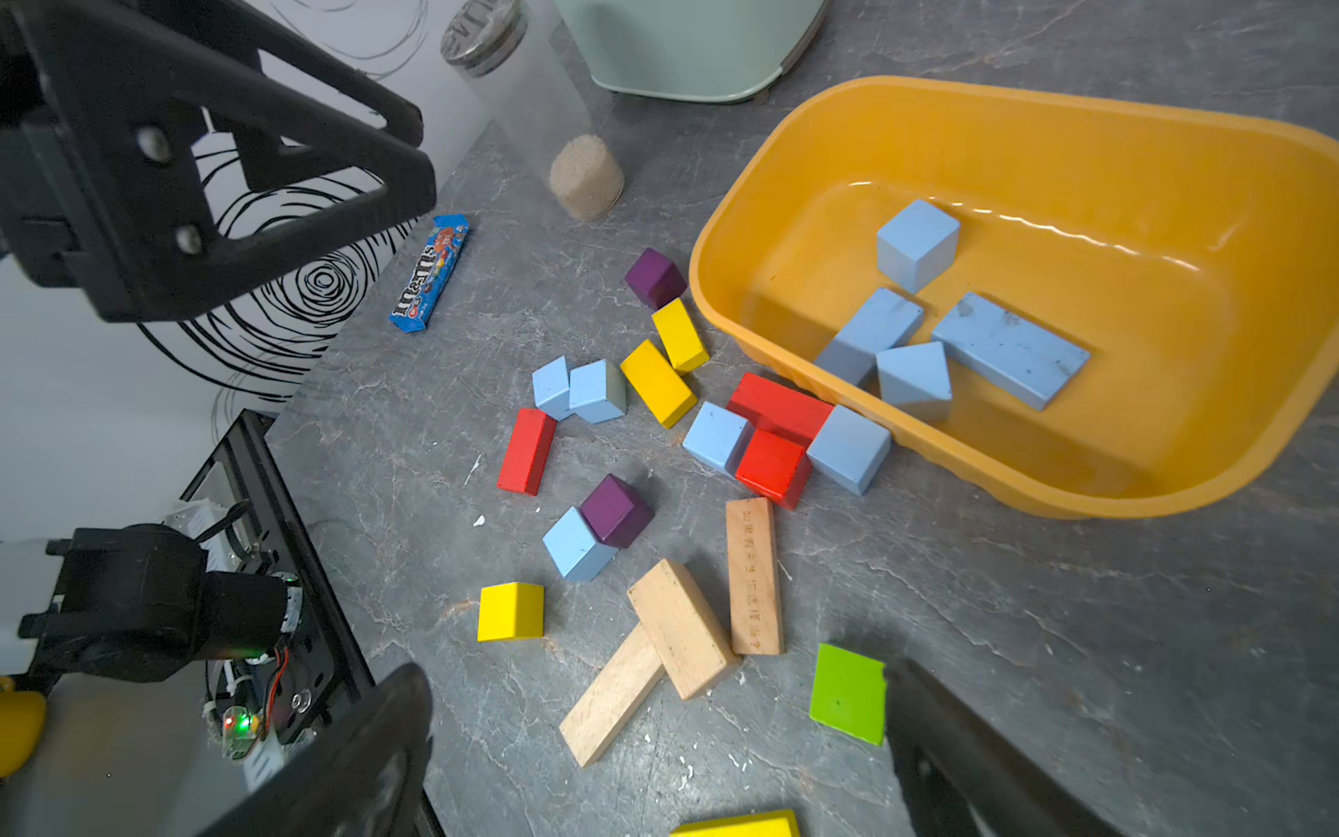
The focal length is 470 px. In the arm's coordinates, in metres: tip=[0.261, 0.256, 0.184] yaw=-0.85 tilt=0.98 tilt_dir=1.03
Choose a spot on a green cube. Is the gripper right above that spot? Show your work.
Green cube: at (848, 704)
Spot straight below the gripper: (800, 670)
Gap right in the image ≈ 0.023 m
Gap up in the image ≈ -0.011 m
Image right, in the arm's axes = (cos(yaw), sin(yaw)) = (cos(-0.85), sin(-0.85)) = (0.660, -0.751)
Image up, in the arm's axes = (-sin(yaw), cos(yaw)) = (0.751, 0.660)
Move = gap right × image right + gap up × image up = 0.023 × (0.660, -0.751) + (-0.011) × (0.751, 0.660) = (0.007, -0.025) m
Target = tip + move = (0.261, 0.256) + (0.007, -0.025) = (0.268, 0.231) m
Distance to move = √(0.007² + (-0.025)²) = 0.026 m
Lined up (within 0.02 m)? 0.026 ≥ 0.02, so no
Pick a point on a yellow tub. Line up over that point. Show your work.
Yellow tub: at (1151, 224)
Spot straight below the gripper: (800, 670)
Gap right in the image ≈ 0.190 m
Gap up in the image ≈ 0.179 m
Image right, in the arm's axes = (cos(yaw), sin(yaw)) = (cos(-0.85), sin(-0.85)) = (0.660, -0.751)
Image up, in the arm's axes = (-sin(yaw), cos(yaw)) = (0.751, 0.660)
Move = gap right × image right + gap up × image up = 0.190 × (0.660, -0.751) + 0.179 × (0.751, 0.660) = (0.260, -0.025) m
Target = tip + move = (0.261, 0.256) + (0.260, -0.025) = (0.521, 0.231) m
Distance to move = √(0.260² + (-0.025)²) = 0.261 m
Already lined up (within 0.02 m)? 0.261 ≥ 0.02, so no
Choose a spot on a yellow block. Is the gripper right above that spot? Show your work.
Yellow block: at (648, 373)
Spot straight below the gripper: (800, 670)
Gap right in the image ≈ -0.079 m
Gap up in the image ≈ 0.172 m
Image right, in the arm's axes = (cos(yaw), sin(yaw)) = (cos(-0.85), sin(-0.85)) = (0.660, -0.751)
Image up, in the arm's axes = (-sin(yaw), cos(yaw)) = (0.751, 0.660)
Move = gap right × image right + gap up × image up = -0.079 × (0.660, -0.751) + 0.172 × (0.751, 0.660) = (0.077, 0.173) m
Target = tip + move = (0.261, 0.256) + (0.077, 0.173) = (0.338, 0.429) m
Distance to move = √(0.077² + 0.173²) = 0.189 m
Lined up (within 0.02 m)? 0.189 ≥ 0.02, so no
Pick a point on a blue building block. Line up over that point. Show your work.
Blue building block: at (1029, 361)
Spot straight below the gripper: (800, 670)
Gap right in the image ≈ 0.127 m
Gap up in the image ≈ 0.127 m
Image right, in the arm's axes = (cos(yaw), sin(yaw)) = (cos(-0.85), sin(-0.85)) = (0.660, -0.751)
Image up, in the arm's axes = (-sin(yaw), cos(yaw)) = (0.751, 0.660)
Move = gap right × image right + gap up × image up = 0.127 × (0.660, -0.751) + 0.127 × (0.751, 0.660) = (0.179, -0.012) m
Target = tip + move = (0.261, 0.256) + (0.179, -0.012) = (0.440, 0.244) m
Distance to move = √(0.179² + (-0.012)²) = 0.179 m
Already lined up (within 0.02 m)? 0.179 ≥ 0.02, so no
